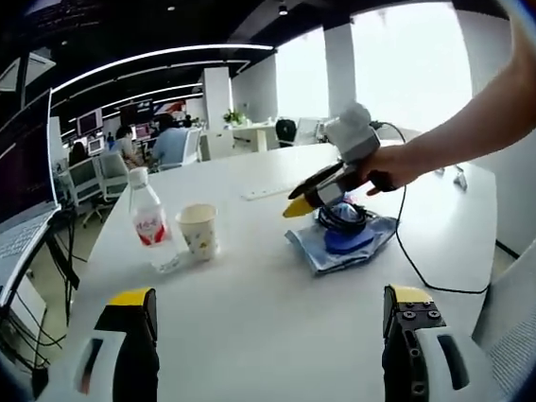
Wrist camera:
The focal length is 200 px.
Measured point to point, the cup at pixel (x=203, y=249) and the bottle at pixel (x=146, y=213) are 0.11 meters apart.
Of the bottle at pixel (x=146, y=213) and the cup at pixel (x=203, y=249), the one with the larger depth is the cup.
